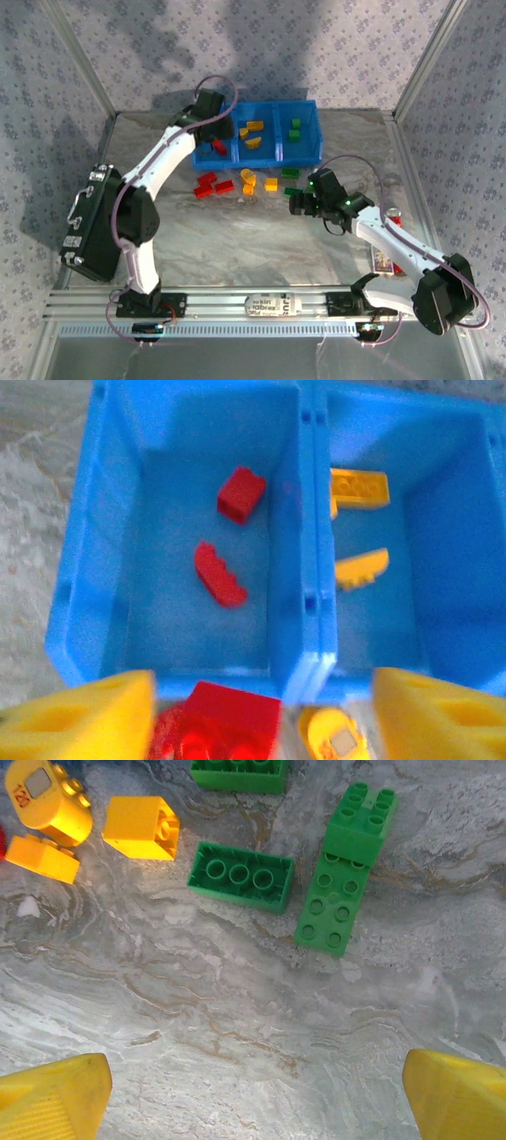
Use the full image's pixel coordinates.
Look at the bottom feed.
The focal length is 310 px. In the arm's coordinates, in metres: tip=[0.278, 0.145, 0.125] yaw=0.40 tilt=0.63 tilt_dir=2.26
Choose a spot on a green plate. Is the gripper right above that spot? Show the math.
Green plate: pixel (328, 910)
Where the gripper would land: (291, 1030)
Offset right in the image ≈ 0.026 m
Offset up in the image ≈ 0.072 m
Image right, in the arm's axes = (cos(yaw), sin(yaw)) = (cos(0.40), sin(0.40)) = (0.921, 0.389)
Image up, in the arm's axes = (-sin(yaw), cos(yaw)) = (-0.389, 0.921)
Move = offset right · image right + offset up · image up = 0.026 · (0.921, 0.389) + 0.072 · (-0.389, 0.921) = (-0.004, 0.076) m
Goal = tip + move = (0.278, 0.145) + (-0.004, 0.076) = (0.274, 0.221) m
Distance to move = √((-0.004)² + 0.076²) = 0.076 m
Lined up (within 0.02 m)? 0.076 ≥ 0.02, so no
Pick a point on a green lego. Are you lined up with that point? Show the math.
Green lego: pixel (239, 878)
Where the gripper would land: (291, 1030)
Offset right in the image ≈ -0.029 m
Offset up in the image ≈ 0.101 m
Image right, in the arm's axes = (cos(yaw), sin(yaw)) = (cos(0.40), sin(0.40)) = (0.921, 0.389)
Image up, in the arm's axes = (-sin(yaw), cos(yaw)) = (-0.389, 0.921)
Move = offset right · image right + offset up · image up = -0.029 · (0.921, 0.389) + 0.101 · (-0.389, 0.921) = (-0.066, 0.082) m
Goal = tip + move = (0.278, 0.145) + (-0.066, 0.082) = (0.212, 0.227) m
Distance to move = √((-0.066)² + 0.082²) = 0.105 m
Lined up (within 0.02 m)? 0.105 ≥ 0.02, so no
